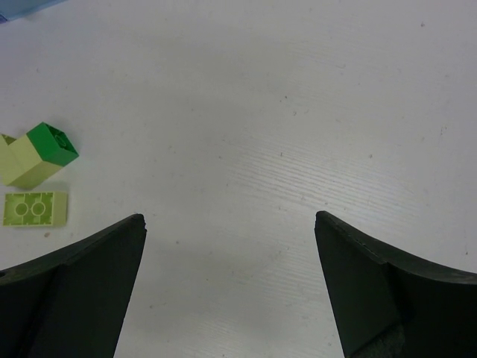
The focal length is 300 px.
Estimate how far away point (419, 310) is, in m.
0.06
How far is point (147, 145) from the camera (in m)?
0.29
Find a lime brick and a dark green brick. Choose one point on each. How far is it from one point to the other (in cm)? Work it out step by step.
Lime brick: at (27, 209), depth ≈ 26.7 cm
Dark green brick: at (54, 147), depth ≈ 26.4 cm
Offset across the image ≈ 6.2 cm
Depth offset = 26.7 - 26.4 = 0.3 cm
Total distance = √(offset across the image² + depth offset²) = √(6.2² + 0.3²) = 6.2 cm
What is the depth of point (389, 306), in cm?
7.5
